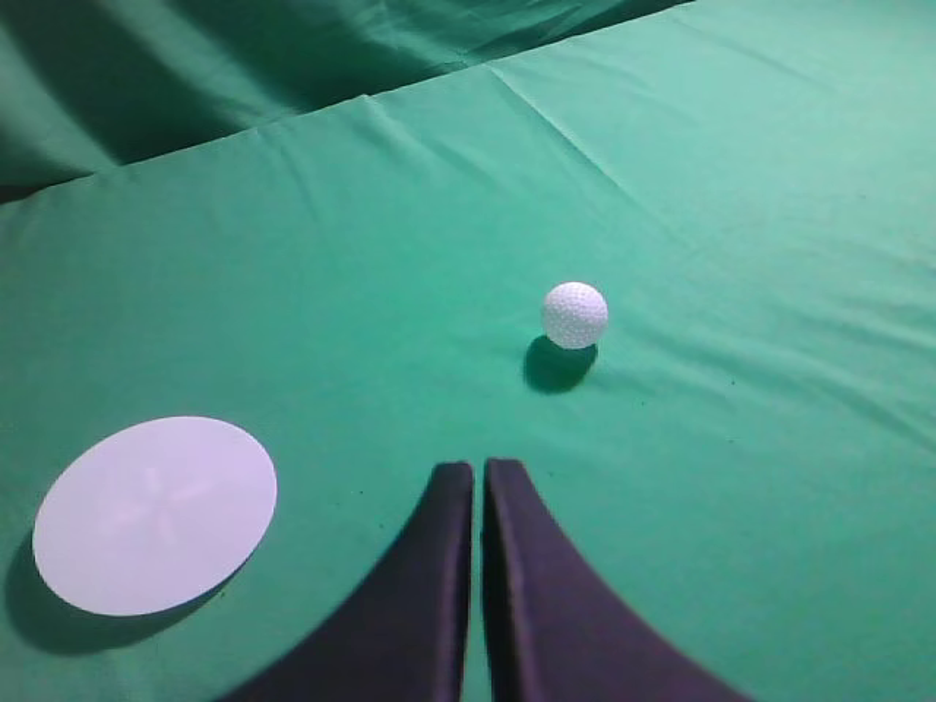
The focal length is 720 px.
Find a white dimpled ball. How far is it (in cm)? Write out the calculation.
Location: (574, 306)
Endpoints: (575, 282), (575, 348)
Size in pixels = 348 − 282 = 66 px
True size ≈ 3.9 cm
Depth = focal length × true size / size in pixels = 720 × 3.9 / 66 = 42.5 cm
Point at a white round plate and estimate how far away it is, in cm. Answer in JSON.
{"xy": [161, 511], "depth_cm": 38.2}
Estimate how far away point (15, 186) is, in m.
0.655
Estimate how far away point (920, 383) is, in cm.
39.6
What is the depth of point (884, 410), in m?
0.387
